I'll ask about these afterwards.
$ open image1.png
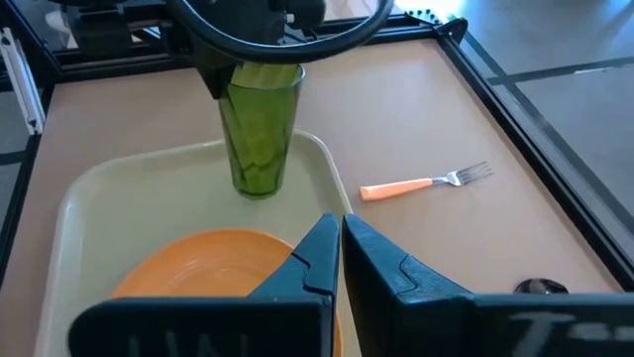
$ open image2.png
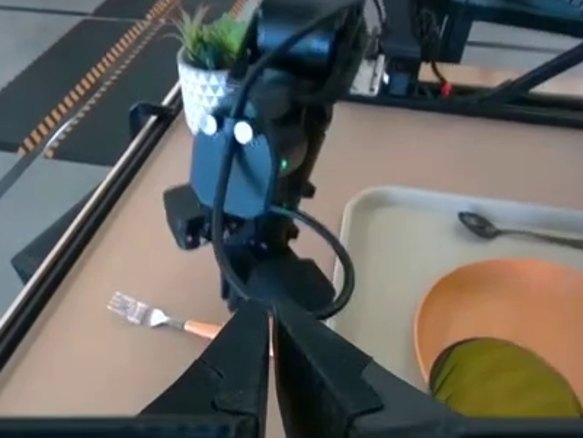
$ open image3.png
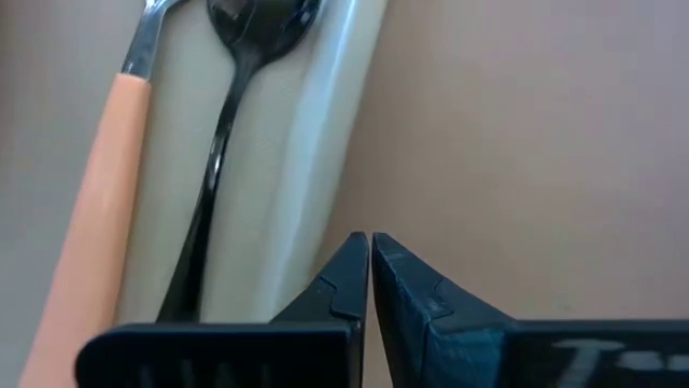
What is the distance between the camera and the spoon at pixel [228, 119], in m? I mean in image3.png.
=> 0.139 m
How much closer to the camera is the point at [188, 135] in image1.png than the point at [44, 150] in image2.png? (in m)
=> 1.686 m
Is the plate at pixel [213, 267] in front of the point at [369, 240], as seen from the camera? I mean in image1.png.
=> No
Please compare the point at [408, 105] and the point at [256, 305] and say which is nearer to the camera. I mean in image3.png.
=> The point at [256, 305]
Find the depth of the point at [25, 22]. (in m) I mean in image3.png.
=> 0.134 m
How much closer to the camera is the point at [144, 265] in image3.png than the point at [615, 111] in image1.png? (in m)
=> 2.018 m
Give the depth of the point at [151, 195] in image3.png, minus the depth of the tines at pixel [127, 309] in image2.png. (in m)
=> -0.407 m
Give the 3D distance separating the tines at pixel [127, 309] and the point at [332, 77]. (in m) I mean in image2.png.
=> 0.377 m
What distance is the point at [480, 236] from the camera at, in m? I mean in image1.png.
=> 0.440 m
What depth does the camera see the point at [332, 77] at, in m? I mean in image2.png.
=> 0.309 m
